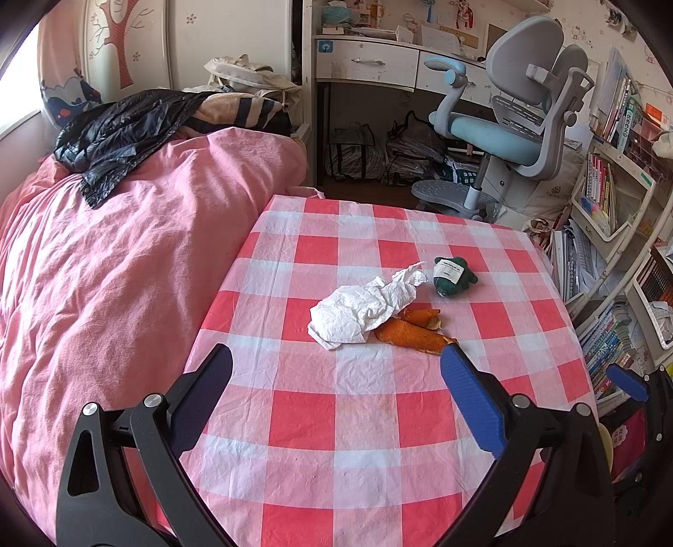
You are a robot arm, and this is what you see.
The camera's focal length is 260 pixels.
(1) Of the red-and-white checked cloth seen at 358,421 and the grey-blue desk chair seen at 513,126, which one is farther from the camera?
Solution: The grey-blue desk chair
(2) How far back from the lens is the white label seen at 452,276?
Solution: 11.3 in
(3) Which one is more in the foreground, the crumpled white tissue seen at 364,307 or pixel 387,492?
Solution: Pixel 387,492
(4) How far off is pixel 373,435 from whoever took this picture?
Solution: 7.4 in
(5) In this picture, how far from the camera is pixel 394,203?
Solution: 49.1 in
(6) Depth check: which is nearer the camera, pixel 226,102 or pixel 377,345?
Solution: Pixel 377,345
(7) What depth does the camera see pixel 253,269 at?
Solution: 12.1 in
